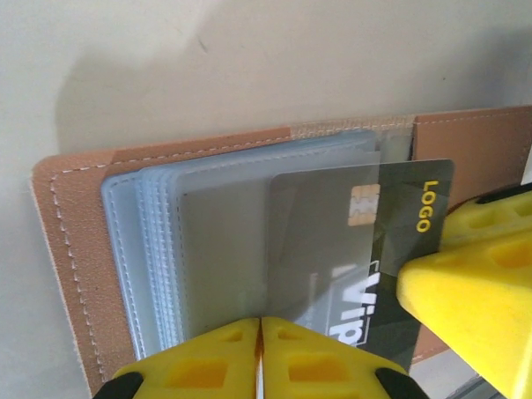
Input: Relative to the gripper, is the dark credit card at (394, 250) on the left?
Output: No.
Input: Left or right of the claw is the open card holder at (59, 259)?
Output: Left.
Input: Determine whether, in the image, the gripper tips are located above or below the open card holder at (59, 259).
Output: Below.
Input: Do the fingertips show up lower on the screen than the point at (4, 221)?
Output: Yes.
